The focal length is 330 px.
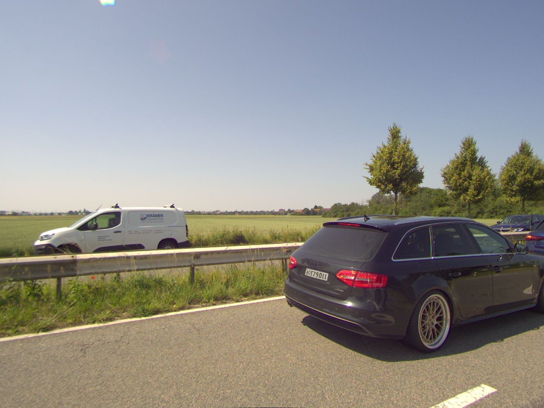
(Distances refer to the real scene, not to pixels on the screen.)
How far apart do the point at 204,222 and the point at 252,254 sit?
20.7 ft

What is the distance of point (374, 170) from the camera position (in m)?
29.6

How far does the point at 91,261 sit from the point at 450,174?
38.4 metres

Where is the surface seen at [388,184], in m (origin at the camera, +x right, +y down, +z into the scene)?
(10.21, -1.66, 29.60)

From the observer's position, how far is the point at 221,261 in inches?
241

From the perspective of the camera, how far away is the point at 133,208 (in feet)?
38.7

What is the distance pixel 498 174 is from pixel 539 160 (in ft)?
14.7

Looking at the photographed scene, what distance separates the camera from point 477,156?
37.5 meters

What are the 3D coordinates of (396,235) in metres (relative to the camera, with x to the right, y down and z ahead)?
(1.38, 0.33, 3.71)

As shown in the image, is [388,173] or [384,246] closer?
[384,246]

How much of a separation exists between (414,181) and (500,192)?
2305cm

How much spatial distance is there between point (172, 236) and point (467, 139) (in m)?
36.4

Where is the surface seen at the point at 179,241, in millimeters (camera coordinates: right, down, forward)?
(-3295, 1267, 11796)

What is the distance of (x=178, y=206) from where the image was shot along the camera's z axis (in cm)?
1198

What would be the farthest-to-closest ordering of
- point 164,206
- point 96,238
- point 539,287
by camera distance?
point 164,206 > point 96,238 > point 539,287

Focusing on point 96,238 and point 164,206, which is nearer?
point 96,238

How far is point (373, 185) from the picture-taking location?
2991 cm

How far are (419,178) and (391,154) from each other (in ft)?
10.6

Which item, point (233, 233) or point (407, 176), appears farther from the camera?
point (407, 176)

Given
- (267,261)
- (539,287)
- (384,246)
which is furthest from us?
(267,261)

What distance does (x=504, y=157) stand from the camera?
44.6 meters

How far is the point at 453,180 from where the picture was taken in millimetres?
36624

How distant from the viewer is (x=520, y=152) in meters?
43.0
